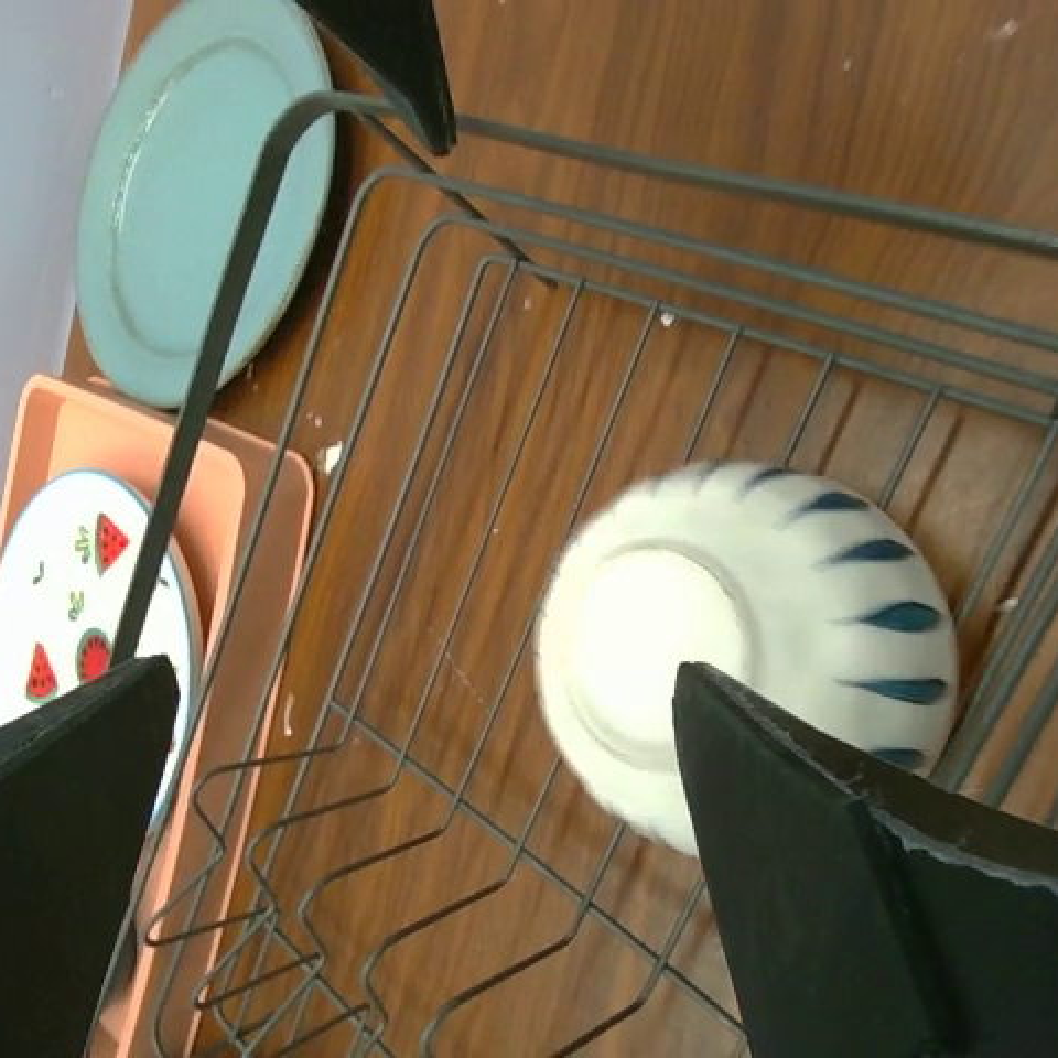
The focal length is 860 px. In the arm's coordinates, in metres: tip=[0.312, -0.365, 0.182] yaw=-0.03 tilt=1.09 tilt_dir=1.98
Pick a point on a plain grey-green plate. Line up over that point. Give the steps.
Plain grey-green plate: pixel (201, 188)
Going straight down, the gripper lands at: (762, 650)
Gap right in the picture ≈ -0.285 m
Gap up in the picture ≈ 0.238 m
Picture right, in the arm's axes = (cos(yaw), sin(yaw)) = (cos(-0.03), sin(-0.03)) = (1.000, -0.030)
Picture up, in the arm's axes = (-sin(yaw), cos(yaw)) = (0.030, 1.000)
Move = gap right × picture right + gap up × picture up = -0.285 × (1.000, -0.030) + 0.238 × (0.030, 1.000) = (-0.278, 0.247) m
New position = tip + move = (0.312, -0.365) + (-0.278, 0.247) = (0.034, -0.118) m
Length of the move = √((-0.278)² + 0.247²) = 0.372 m
Lined up before moving (within 0.02 m)? 0.372 ≥ 0.02, so no
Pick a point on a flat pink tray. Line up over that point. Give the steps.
Flat pink tray: pixel (245, 508)
Going straight down, the gripper lands at: (762, 650)
Gap right in the picture ≈ -0.213 m
Gap up in the picture ≈ 0.058 m
Picture right, in the arm's axes = (cos(yaw), sin(yaw)) = (cos(-0.03), sin(-0.03)) = (1.000, -0.030)
Picture up, in the arm's axes = (-sin(yaw), cos(yaw)) = (0.030, 1.000)
Move = gap right × picture right + gap up × picture up = -0.213 × (1.000, -0.030) + 0.058 × (0.030, 1.000) = (-0.211, 0.064) m
New position = tip + move = (0.312, -0.365) + (-0.211, 0.064) = (0.101, -0.301) m
Length of the move = √((-0.211)² + 0.064²) = 0.220 m
Lined up before moving (within 0.02 m)? 0.220 ≥ 0.02, so no
